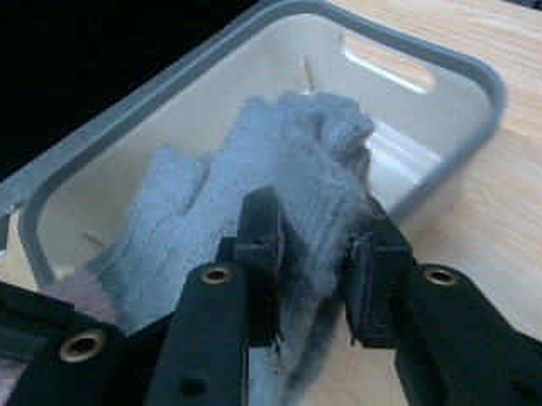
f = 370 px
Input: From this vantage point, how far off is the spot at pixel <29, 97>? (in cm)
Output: around 105.9 cm
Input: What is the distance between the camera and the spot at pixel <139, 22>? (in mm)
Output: around 1151 mm
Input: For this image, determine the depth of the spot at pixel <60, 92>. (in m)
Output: around 1.103 m
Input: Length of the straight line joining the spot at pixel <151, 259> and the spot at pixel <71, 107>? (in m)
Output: around 1.217 m
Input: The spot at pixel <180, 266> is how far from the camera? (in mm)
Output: around 119 mm
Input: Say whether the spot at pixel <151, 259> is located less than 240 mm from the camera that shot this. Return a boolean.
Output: true
